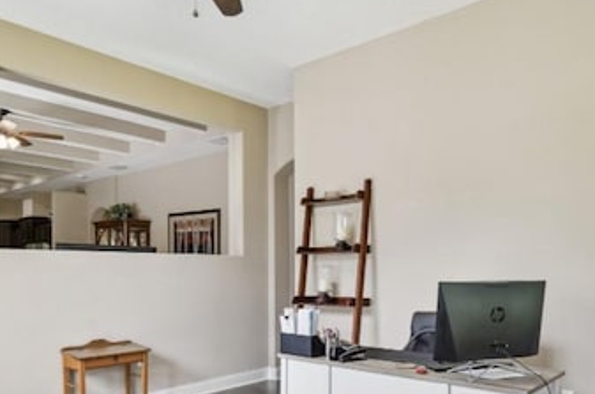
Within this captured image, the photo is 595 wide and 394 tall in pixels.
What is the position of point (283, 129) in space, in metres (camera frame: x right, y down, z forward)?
(-0.12, -0.69, 5.58)

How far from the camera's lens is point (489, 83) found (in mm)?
3331

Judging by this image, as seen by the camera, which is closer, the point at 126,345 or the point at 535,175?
the point at 535,175

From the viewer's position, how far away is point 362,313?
12.8 ft

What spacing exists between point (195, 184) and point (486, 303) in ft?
19.2

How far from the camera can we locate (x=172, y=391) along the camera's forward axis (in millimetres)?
4498

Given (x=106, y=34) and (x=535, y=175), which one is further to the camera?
(x=106, y=34)

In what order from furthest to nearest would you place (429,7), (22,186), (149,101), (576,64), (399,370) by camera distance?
(22,186)
(149,101)
(429,7)
(576,64)
(399,370)

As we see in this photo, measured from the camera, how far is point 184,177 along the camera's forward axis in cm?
754

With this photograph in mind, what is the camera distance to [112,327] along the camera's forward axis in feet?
14.0

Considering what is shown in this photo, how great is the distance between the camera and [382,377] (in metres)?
2.14

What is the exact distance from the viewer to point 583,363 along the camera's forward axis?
104 inches

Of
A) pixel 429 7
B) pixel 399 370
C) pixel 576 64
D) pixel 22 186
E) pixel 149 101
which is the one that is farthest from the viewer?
pixel 22 186

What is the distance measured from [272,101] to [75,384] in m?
3.29

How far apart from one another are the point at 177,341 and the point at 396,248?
2.28 metres

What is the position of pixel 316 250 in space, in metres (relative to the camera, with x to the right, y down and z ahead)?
(0.18, 0.46, 4.19)

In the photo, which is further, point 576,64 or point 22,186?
point 22,186

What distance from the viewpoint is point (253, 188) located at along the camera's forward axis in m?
5.47

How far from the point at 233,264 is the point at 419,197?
232cm

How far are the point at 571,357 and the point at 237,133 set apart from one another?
154 inches

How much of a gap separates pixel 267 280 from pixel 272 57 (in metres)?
2.29

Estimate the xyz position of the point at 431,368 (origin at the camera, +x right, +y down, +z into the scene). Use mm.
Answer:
(598, 761, 2087)

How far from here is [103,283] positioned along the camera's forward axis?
428 centimetres
